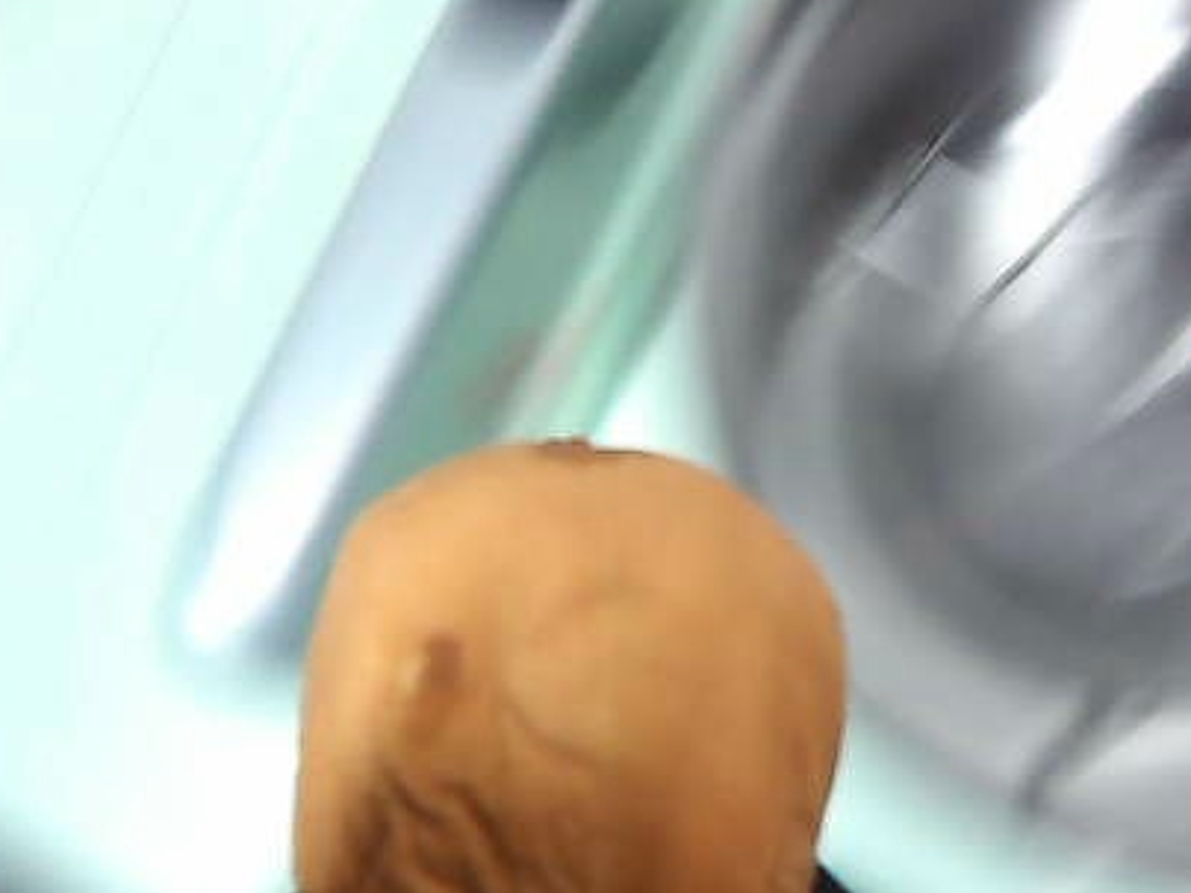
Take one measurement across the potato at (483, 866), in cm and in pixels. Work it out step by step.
Physical size ~ 3.4 cm
Opposite edges: (296, 866), (812, 866)
Size in pixels = 812 - 296 = 516 px
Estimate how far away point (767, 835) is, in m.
0.084
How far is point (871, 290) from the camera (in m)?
0.237
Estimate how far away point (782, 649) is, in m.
0.087
